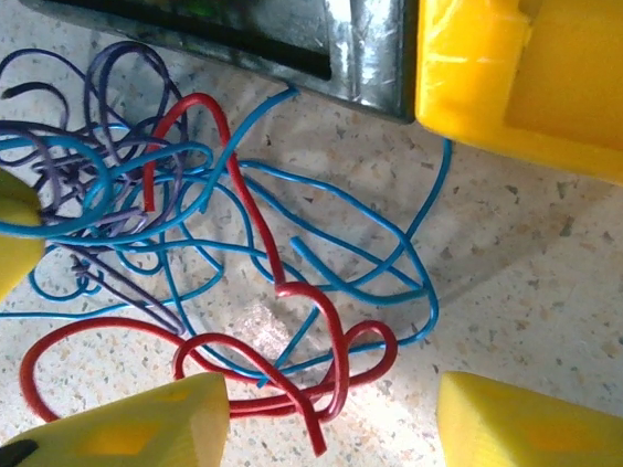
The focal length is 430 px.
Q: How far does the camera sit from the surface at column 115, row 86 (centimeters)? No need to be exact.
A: 15 cm
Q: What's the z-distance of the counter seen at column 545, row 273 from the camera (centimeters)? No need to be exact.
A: 10 cm
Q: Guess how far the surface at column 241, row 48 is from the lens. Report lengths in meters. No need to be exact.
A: 0.09 m
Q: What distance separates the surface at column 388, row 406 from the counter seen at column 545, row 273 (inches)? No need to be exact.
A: 2 in
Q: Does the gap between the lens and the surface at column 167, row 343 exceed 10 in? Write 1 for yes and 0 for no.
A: 0
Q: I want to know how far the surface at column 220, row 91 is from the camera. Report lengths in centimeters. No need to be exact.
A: 13 cm
